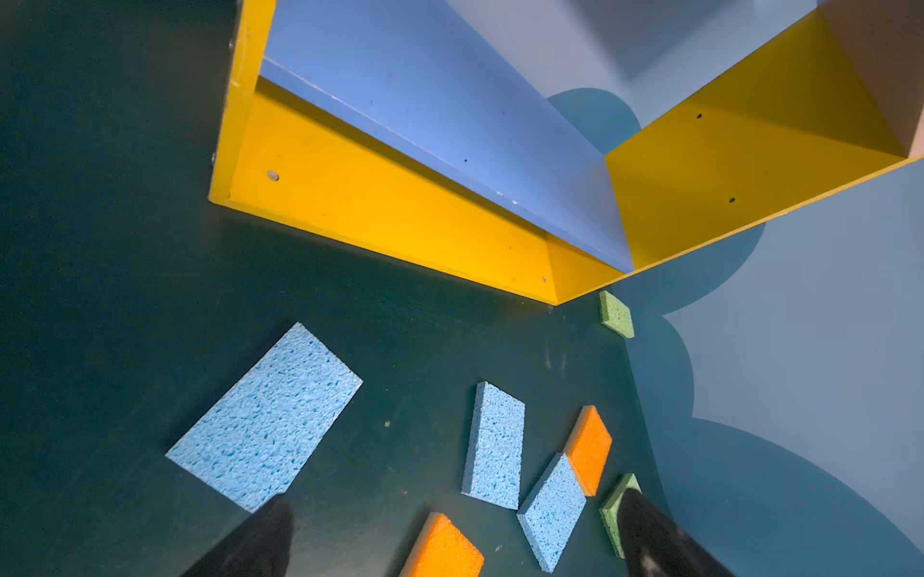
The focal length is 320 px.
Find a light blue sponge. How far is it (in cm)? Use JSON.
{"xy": [251, 441], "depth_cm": 23.1}
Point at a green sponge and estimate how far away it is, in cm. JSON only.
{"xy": [614, 311], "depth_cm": 70.0}
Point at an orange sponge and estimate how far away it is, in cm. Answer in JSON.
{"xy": [588, 441], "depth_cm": 50.1}
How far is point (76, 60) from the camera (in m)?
0.235
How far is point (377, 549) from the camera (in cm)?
27.8
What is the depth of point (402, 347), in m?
0.348
